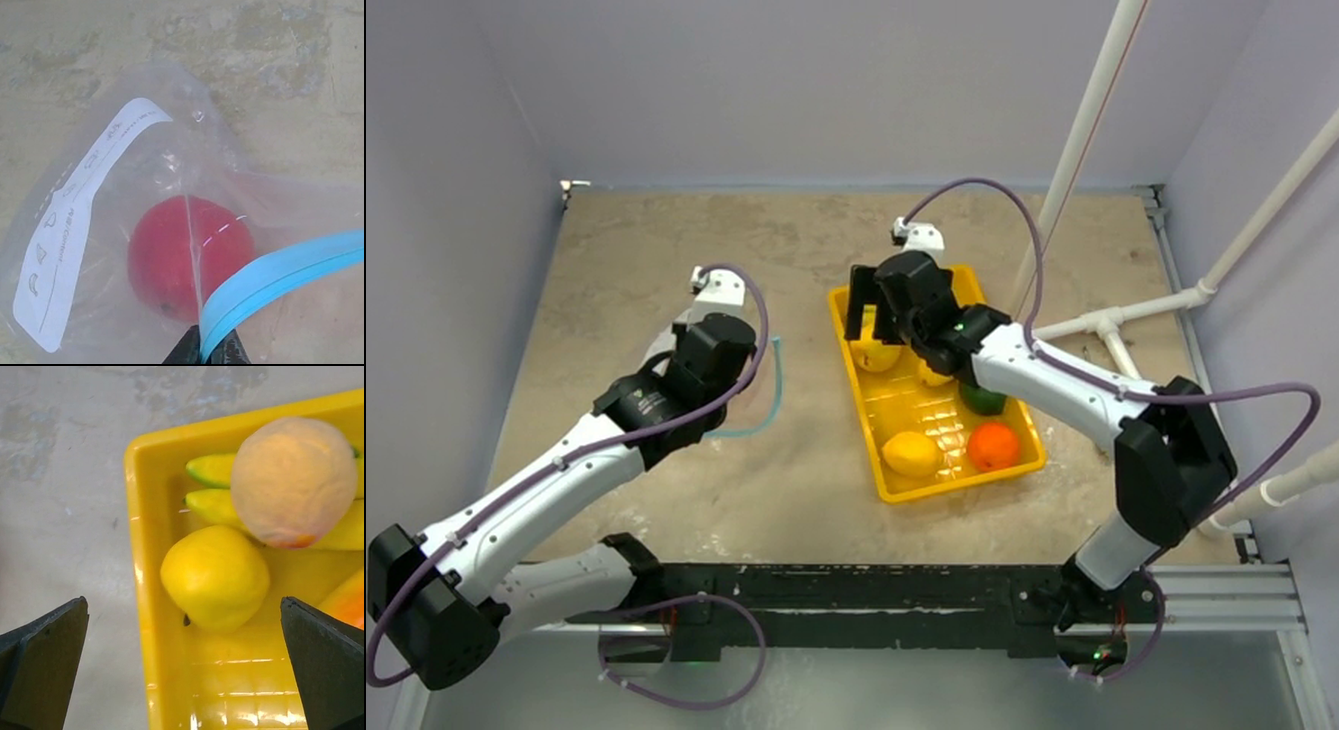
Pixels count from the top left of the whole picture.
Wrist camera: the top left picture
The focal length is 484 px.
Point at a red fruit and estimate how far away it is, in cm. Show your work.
Pixel: (188, 252)
Opposite edges: (141, 300), (225, 208)
Size in the image = sqrt((225 - 141)^2 + (300 - 208)^2) = 125 px
Physical size ≈ 7.5 cm
Depth = focal length * physical size / size in the image = 484 * 7.5 / 125 = 29.0 cm
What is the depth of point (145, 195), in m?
0.358
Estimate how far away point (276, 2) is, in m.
0.367
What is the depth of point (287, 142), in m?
0.345
